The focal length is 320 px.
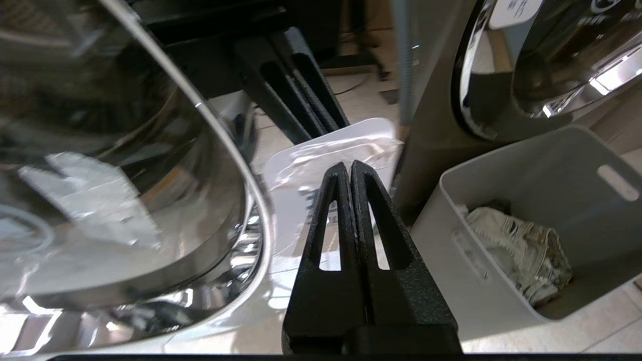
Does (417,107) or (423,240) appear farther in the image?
(423,240)

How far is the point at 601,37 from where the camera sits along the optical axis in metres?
0.507

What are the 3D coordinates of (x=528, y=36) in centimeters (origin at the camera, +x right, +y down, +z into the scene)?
(27.4, -18.9, 43.8)

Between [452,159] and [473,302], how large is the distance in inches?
10.12

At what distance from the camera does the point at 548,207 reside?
76.3 centimetres

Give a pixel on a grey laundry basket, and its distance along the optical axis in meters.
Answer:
[501, 281], 0.472 meters

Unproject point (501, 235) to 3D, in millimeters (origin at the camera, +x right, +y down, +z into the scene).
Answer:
(419, 134, 768)

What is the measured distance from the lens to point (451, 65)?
0.419 m

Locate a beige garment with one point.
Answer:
[521,256]

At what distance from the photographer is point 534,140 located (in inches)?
26.67

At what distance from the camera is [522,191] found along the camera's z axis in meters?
0.812

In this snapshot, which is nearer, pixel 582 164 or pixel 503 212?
pixel 582 164

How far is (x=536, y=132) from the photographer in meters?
0.656

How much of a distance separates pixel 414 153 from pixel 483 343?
45.4 centimetres

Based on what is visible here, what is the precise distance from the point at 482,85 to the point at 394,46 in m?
0.172

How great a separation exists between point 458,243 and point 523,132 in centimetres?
27.8

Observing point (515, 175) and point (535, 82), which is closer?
point (535, 82)

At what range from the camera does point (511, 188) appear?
0.821 m

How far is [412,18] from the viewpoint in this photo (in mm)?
356
